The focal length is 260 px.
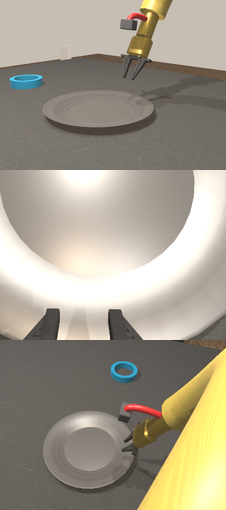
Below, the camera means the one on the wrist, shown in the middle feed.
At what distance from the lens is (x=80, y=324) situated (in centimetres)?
16.7

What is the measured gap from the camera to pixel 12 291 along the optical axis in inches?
6.47

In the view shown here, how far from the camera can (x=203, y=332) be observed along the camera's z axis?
194mm

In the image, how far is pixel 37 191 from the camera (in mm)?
185

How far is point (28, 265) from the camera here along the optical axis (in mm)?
174

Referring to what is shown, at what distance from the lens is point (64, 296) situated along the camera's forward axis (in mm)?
173

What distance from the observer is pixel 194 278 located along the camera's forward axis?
0.186m

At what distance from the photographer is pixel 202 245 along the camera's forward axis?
0.633ft

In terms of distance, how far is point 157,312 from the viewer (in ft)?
0.581
